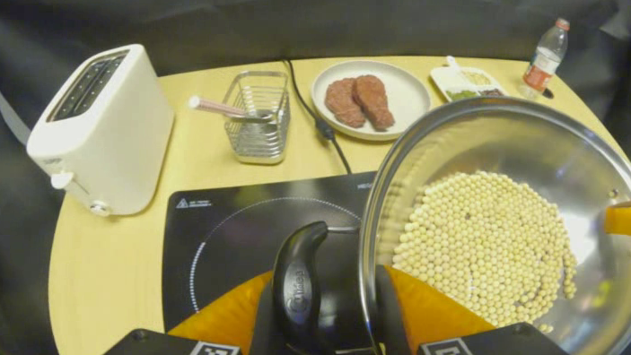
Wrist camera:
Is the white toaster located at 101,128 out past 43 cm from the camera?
no
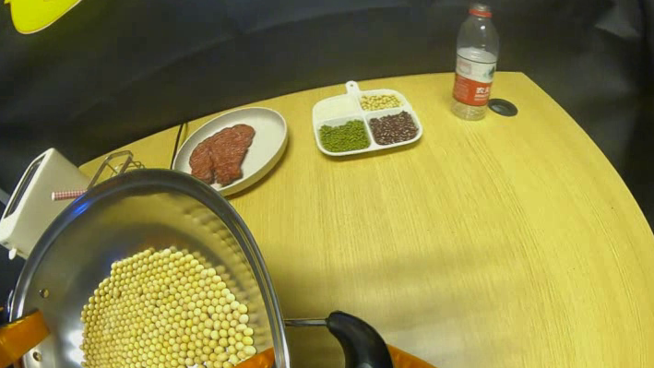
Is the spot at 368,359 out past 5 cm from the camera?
yes
